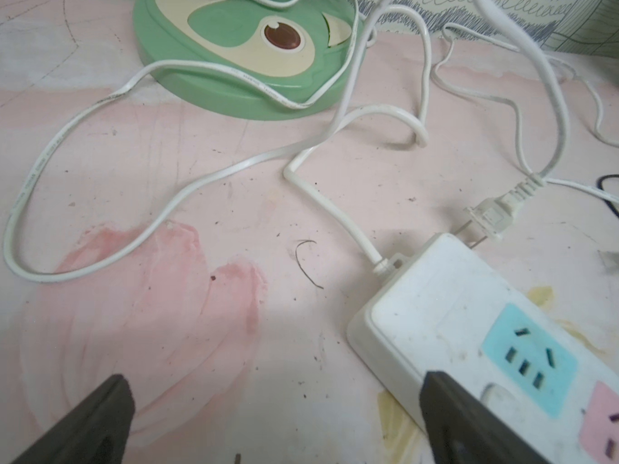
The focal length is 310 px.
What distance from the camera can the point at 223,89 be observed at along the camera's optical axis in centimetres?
23.1

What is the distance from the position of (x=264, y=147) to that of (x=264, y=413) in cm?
16.6

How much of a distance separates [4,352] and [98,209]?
3.12 inches

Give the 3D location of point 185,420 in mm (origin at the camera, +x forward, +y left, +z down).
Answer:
(129, 53, 75)

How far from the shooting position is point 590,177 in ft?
1.000

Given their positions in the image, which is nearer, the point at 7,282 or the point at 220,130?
the point at 7,282

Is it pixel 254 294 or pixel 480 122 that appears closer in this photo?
pixel 254 294

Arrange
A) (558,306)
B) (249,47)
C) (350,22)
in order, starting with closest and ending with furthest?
(558,306) → (249,47) → (350,22)

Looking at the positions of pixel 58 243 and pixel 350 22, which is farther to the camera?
pixel 350 22

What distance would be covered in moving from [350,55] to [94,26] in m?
0.252

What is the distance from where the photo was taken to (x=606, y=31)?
508mm

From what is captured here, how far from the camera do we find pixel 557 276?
0.226 metres

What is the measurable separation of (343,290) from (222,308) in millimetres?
69

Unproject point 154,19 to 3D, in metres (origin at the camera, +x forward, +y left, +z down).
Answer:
(0.251, 0.139, -0.177)

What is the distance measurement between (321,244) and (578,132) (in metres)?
0.333

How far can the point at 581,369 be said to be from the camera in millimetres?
154

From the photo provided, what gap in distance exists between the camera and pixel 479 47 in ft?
1.419

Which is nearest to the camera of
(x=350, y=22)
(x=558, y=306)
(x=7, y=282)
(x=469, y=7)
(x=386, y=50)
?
(x=7, y=282)

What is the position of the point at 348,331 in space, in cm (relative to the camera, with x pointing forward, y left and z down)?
(16.3, -1.9, 4.8)

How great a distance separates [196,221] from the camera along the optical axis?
0.597 ft

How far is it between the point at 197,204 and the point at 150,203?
0.029 meters

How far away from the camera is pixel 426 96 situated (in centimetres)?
30.9

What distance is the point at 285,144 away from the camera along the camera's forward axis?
0.780 feet
